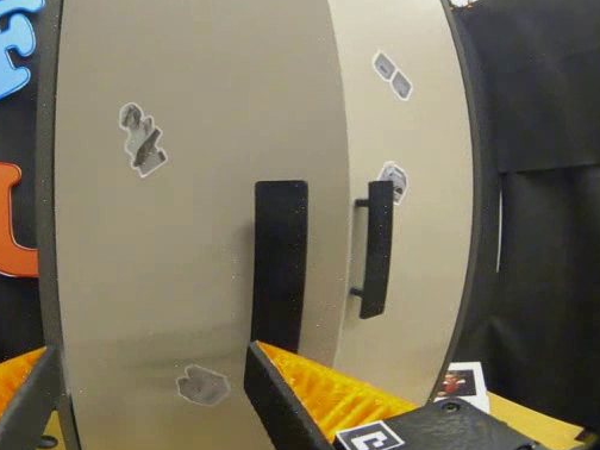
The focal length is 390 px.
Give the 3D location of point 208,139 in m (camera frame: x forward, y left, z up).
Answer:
(0.269, 0.066, 0.071)

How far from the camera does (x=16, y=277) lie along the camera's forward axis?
694mm

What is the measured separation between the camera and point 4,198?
2.168 ft

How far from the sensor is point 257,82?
26.1cm

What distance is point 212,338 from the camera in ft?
0.943

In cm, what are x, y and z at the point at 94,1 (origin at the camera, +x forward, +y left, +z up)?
(25.6, 17.1, 23.7)

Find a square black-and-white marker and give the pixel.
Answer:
(369, 439)

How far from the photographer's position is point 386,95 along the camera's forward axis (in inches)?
13.80

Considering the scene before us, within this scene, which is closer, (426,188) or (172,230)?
(172,230)

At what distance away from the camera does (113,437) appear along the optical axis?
1.018 ft

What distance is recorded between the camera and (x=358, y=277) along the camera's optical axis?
1.040ft

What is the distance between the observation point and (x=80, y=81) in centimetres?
26.7

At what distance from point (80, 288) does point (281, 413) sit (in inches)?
10.15

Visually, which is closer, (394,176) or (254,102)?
(254,102)

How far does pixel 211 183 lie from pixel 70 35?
0.700ft

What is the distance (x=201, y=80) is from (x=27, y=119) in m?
0.684

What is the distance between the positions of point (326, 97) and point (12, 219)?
79.1 centimetres

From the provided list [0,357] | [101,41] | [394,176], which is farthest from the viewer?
[0,357]
